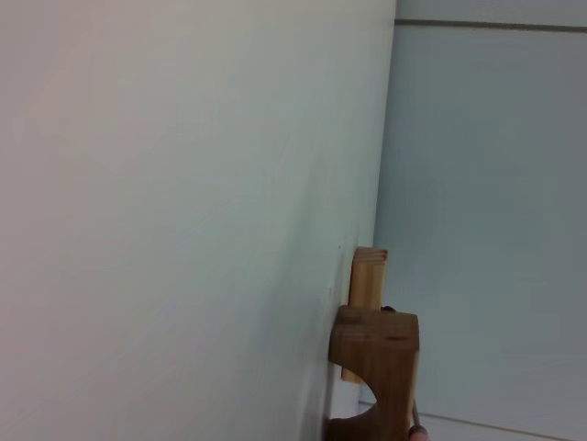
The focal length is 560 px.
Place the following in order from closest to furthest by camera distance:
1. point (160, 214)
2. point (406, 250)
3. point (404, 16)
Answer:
point (160, 214) < point (404, 16) < point (406, 250)

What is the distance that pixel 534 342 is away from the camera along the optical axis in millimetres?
526

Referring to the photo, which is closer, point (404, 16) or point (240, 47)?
point (240, 47)

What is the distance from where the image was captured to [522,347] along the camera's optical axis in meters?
0.532

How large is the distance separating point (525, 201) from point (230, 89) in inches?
18.07

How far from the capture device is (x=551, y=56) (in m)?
0.430

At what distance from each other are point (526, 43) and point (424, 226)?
0.169 metres

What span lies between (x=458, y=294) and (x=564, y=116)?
0.181m

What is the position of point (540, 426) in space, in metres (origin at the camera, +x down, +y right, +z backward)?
(0.204, 0.254, -0.565)

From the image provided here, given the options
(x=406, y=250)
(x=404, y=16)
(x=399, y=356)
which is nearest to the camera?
(x=399, y=356)

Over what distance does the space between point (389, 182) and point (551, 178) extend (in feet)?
0.429

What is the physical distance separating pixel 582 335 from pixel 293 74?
507 mm

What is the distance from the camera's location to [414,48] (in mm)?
452

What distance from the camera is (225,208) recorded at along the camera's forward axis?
0.222 feet

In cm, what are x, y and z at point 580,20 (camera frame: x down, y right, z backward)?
(-14.9, 21.6, -41.6)

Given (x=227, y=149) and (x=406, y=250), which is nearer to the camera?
(x=227, y=149)

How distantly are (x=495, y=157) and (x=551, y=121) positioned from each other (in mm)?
49

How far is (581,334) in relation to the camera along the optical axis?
20.07 inches

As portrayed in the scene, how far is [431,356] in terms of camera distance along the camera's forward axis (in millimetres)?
564

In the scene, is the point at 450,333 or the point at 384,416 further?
the point at 450,333

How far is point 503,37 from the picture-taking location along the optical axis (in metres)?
0.433

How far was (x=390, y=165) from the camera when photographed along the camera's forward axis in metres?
0.493

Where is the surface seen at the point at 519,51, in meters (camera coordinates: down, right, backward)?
(-0.131, 0.178, -0.434)
